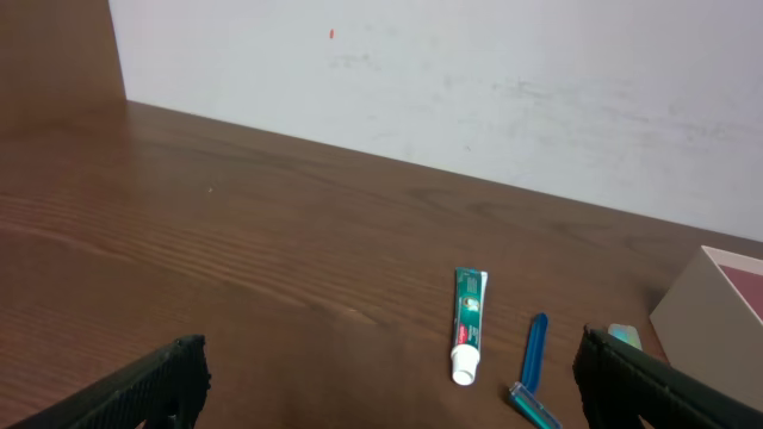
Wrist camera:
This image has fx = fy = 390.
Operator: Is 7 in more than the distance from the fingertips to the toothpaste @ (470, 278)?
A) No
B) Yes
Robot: A
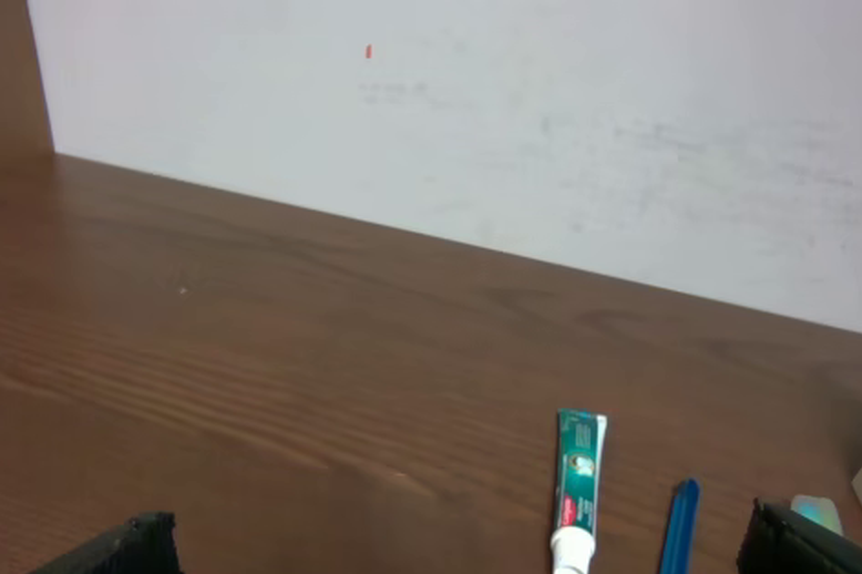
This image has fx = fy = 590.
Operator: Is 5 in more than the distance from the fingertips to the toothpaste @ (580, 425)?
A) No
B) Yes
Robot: A
